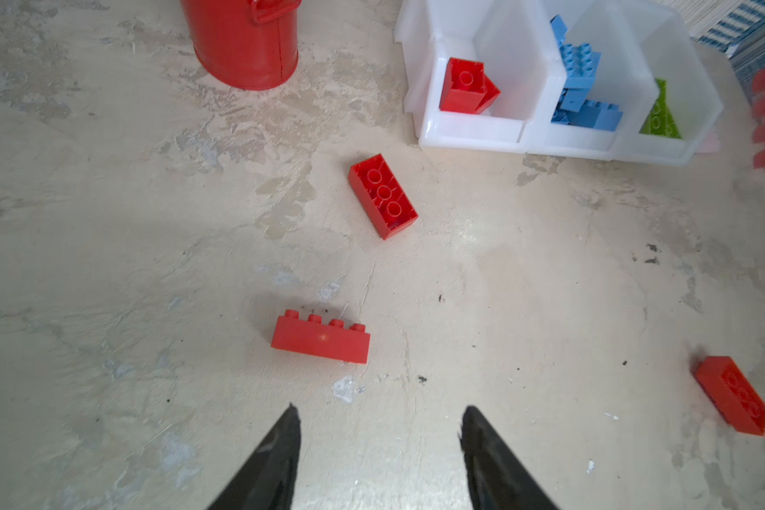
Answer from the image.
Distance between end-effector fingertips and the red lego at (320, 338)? It's 0.108 metres.
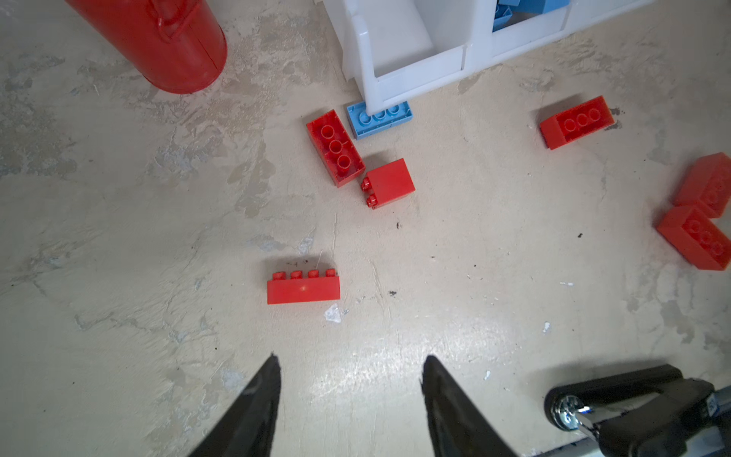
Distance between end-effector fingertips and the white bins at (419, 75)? It's 0.245 metres.
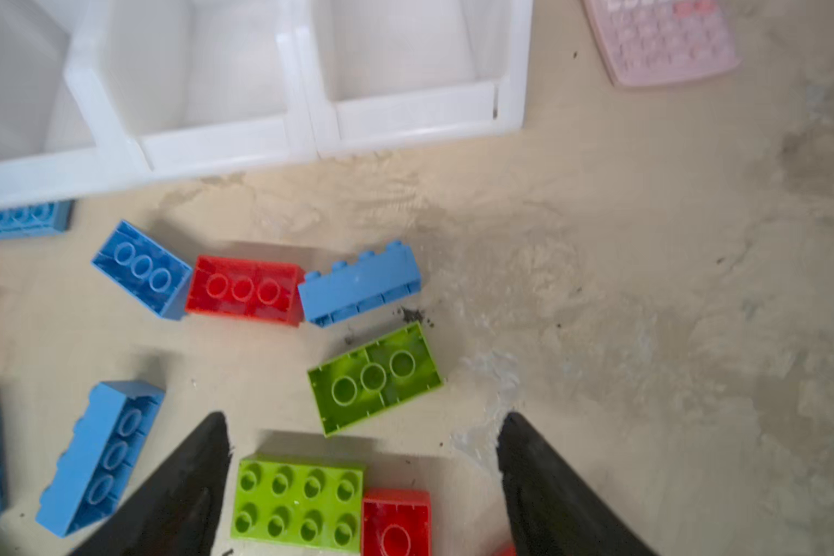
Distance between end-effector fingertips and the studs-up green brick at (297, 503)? It's 0.118 metres.
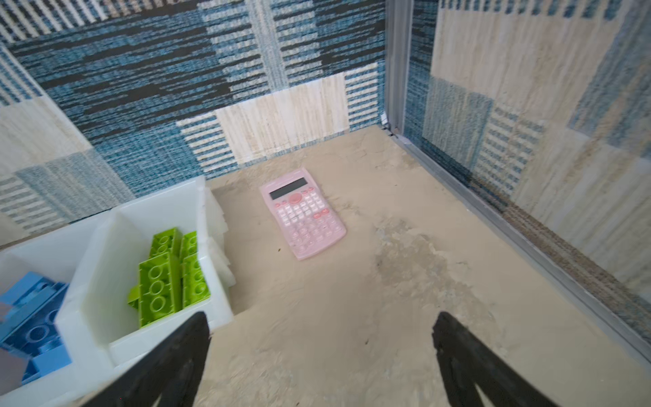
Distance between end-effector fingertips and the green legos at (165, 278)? It's 0.222 metres.
